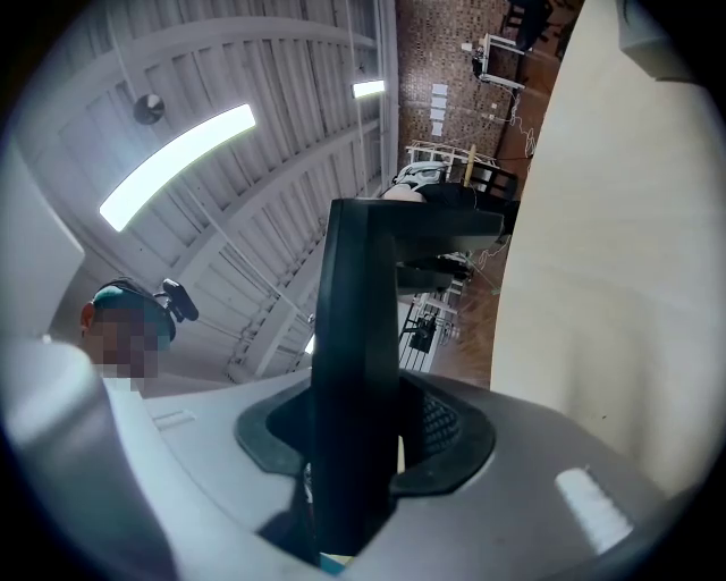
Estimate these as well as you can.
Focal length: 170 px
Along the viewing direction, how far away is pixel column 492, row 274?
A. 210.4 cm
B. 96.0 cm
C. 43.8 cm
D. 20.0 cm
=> A. 210.4 cm
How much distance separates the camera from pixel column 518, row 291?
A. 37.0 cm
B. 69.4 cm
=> A. 37.0 cm
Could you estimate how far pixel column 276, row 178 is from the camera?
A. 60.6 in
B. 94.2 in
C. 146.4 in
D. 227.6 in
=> A. 60.6 in
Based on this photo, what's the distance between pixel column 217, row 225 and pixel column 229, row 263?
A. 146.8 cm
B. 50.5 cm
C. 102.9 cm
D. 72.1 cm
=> D. 72.1 cm
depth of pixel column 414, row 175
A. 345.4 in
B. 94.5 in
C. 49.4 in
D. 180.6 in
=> C. 49.4 in
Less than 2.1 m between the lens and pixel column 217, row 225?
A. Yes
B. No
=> A. Yes
